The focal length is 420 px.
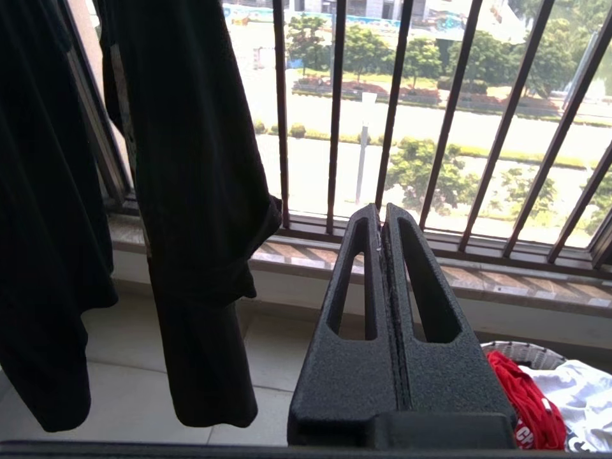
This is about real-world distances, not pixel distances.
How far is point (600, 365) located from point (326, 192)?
105.6 centimetres

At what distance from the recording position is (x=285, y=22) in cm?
93.0

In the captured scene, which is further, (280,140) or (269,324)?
(269,324)

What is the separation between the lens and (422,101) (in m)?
0.97

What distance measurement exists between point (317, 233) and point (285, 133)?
13.01 inches

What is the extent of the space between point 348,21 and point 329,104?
20.0 centimetres

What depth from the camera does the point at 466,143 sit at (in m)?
1.01

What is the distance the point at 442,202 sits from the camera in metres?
1.16

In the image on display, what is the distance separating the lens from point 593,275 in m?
1.12

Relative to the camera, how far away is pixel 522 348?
96.4 cm

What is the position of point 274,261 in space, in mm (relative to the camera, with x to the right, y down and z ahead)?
(-90, 94, 1272)

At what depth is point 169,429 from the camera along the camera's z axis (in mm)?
1208

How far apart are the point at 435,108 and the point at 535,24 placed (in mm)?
261

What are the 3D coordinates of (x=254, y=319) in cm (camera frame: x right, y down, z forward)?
(-17.1, 30.9, 145.9)

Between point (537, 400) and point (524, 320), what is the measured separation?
18.15 inches

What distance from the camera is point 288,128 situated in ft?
3.64

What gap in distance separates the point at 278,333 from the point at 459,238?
2.195ft

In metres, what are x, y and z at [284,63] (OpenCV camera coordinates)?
(-0.048, -0.388, 0.982)

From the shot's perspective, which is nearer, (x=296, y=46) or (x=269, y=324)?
(x=296, y=46)

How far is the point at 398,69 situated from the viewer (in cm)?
91.8
